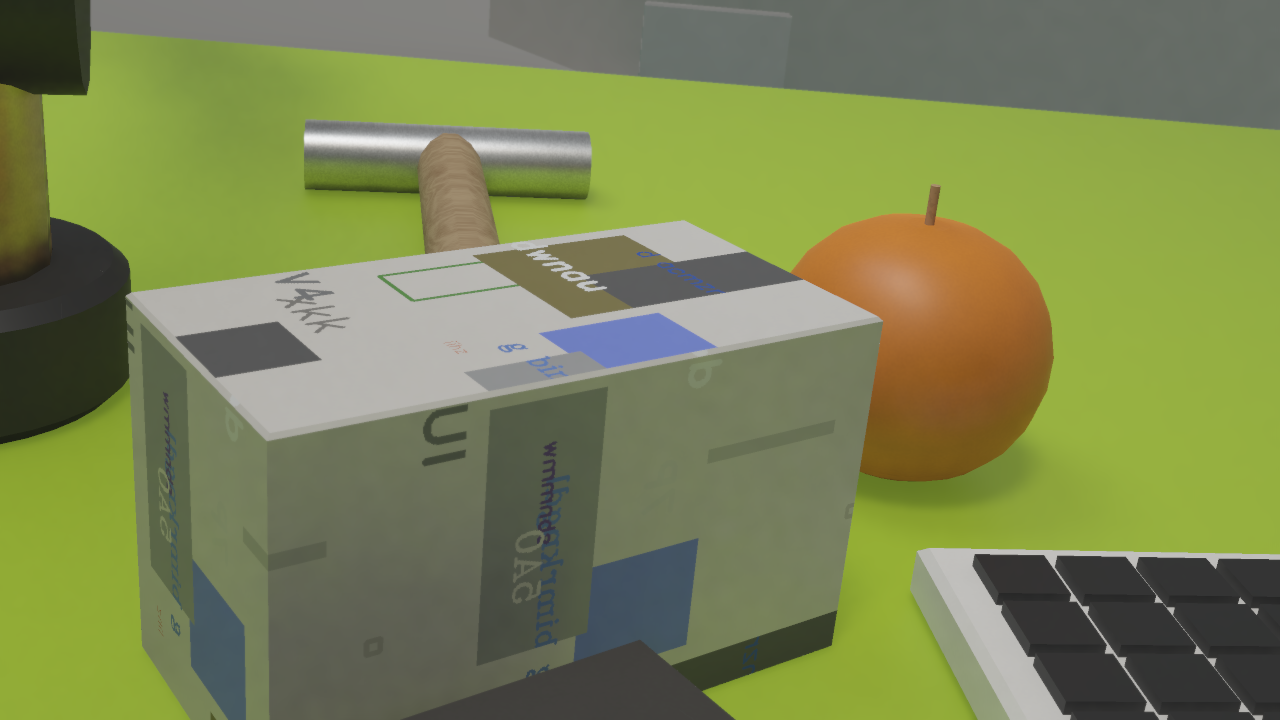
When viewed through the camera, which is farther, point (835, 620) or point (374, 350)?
point (835, 620)

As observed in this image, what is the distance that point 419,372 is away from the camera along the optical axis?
0.251 m

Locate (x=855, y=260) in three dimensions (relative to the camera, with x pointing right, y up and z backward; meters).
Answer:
(0.053, 0.025, -0.374)

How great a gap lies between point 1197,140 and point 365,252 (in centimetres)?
48.7

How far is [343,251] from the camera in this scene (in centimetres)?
52.8

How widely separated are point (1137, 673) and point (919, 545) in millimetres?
80

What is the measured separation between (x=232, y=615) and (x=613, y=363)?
76 millimetres

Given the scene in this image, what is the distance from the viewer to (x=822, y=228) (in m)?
0.602

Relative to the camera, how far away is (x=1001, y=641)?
1.002ft

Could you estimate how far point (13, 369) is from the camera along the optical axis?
36.7cm

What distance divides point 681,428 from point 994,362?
0.395 feet

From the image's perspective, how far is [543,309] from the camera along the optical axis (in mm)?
282

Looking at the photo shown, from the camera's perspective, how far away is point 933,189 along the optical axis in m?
0.380

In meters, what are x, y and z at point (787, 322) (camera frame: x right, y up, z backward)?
(0.028, 0.007, -0.287)

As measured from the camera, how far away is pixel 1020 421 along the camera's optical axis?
37.8 cm

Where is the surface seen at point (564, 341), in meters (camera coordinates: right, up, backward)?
(-0.013, 0.003, -0.268)

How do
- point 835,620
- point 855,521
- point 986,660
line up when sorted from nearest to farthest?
1. point 986,660
2. point 835,620
3. point 855,521

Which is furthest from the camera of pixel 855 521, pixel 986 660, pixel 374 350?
pixel 855 521

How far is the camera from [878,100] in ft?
2.723

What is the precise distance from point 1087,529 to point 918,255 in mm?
83

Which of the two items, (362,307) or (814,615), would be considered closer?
(362,307)

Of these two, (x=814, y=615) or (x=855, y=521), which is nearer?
(x=814, y=615)

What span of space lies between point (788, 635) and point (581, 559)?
63mm
